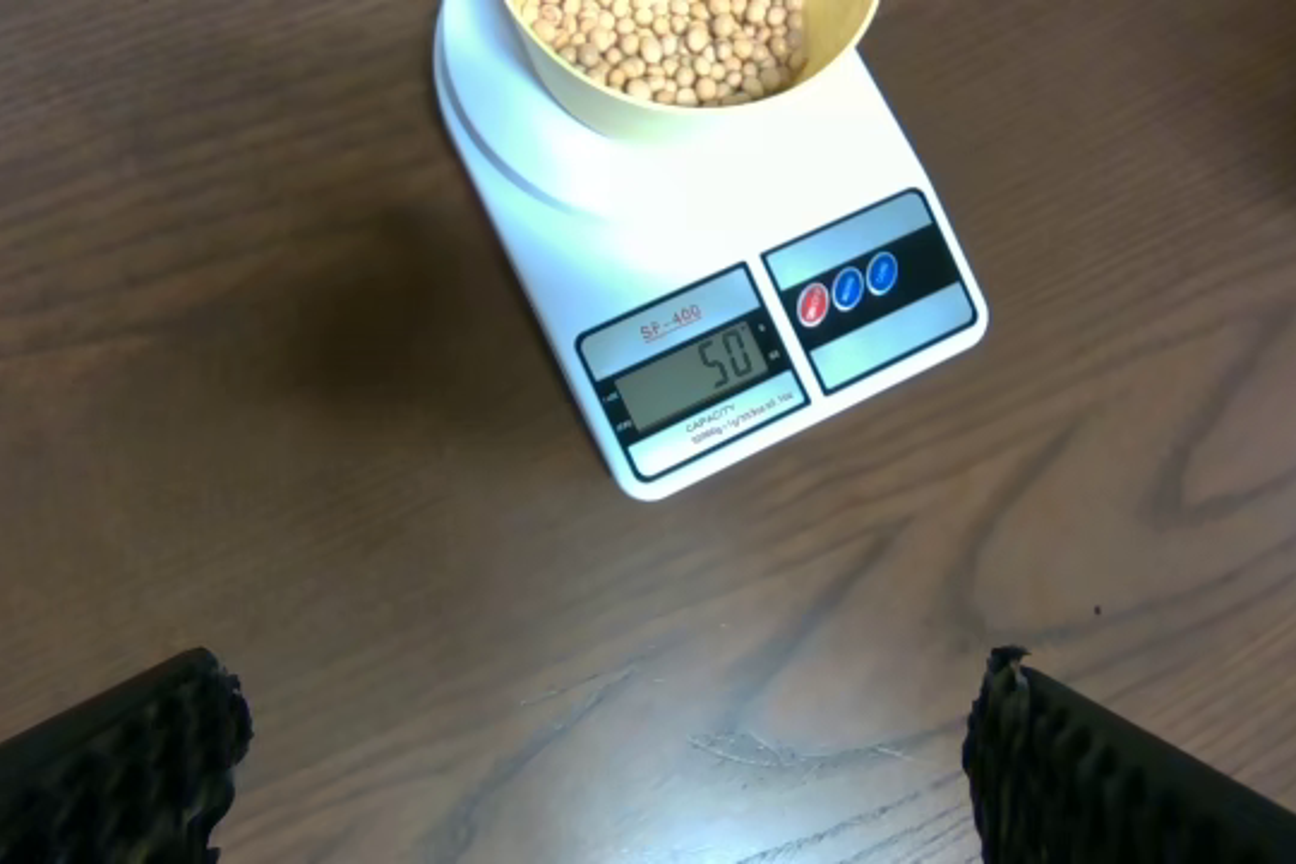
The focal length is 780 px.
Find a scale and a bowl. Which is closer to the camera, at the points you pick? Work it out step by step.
Scale: pixel (745, 274), depth ≈ 27.3 cm
Bowl: pixel (627, 118), depth ≈ 22.6 cm
Depths: 22.6 < 27.3
Closer: bowl
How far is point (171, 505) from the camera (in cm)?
26.5
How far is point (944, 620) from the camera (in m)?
0.280
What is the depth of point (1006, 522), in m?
0.288
